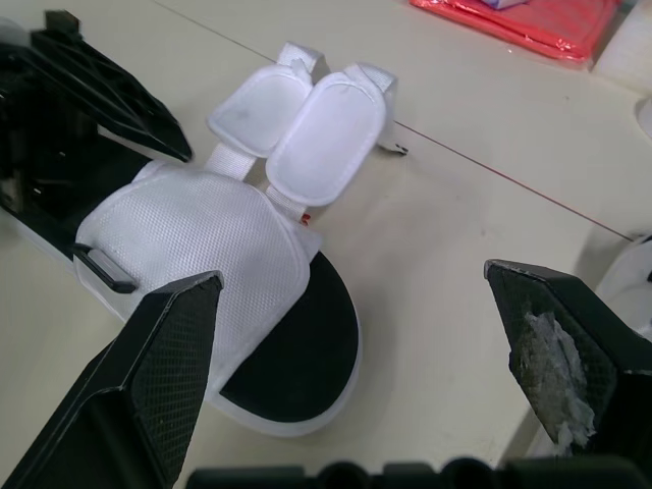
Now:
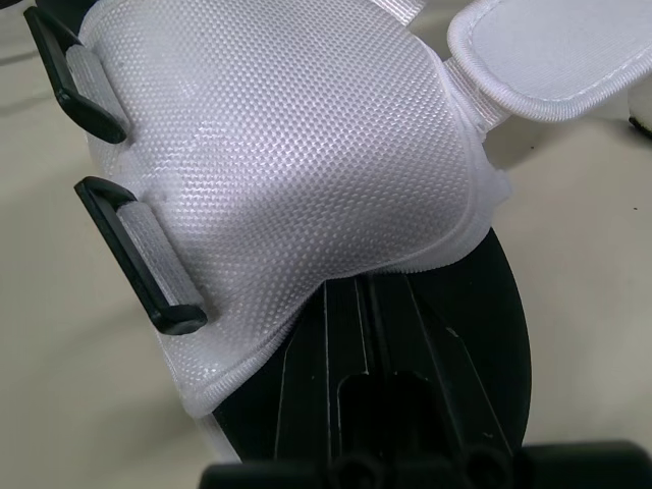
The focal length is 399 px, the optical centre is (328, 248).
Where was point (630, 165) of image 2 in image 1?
[372, 165]
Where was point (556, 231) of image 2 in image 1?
[339, 215]
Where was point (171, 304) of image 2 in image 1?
on the gripper
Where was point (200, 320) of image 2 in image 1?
on the gripper
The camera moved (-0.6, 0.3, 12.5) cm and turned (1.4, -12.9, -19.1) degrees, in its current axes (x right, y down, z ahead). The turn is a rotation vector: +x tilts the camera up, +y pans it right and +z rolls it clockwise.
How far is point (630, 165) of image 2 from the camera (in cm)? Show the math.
Same point in image 1: (372, 165)
Lens distortion: small
Without the rotation = (372, 165) rotated by (-1.4, 12.9, 19.1) degrees = (490, 206)
Shift in x = 490 - 630 = -140 px
Pixels from centre = 490 - 328 = 162 px
Depth = (focal length * move right - pixels from centre * move ahead) / shift = (399 * (-0.6) - 162 * 12.5) / (-140) = (-239.4 - 2025) / (-140) = -2264.4 / (-140) = 16.2 cm
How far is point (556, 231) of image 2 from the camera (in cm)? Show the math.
Same point in image 1: (339, 215)
Lens distortion: small
Without the rotation = (339, 215) rotated by (-1.4, 12.9, 19.1) degrees = (438, 245)
Shift in x = 438 - 556 = -118 px
Pixels from centre = 438 - 328 = 110 px
Depth = (focal length * move right - pixels from centre * move ahead) / shift = (399 * (-0.6) - 110 * 12.5) / (-118) = (-239.4 - 1375) / (-118) = -1614.4 / (-118) = 13.7 cm
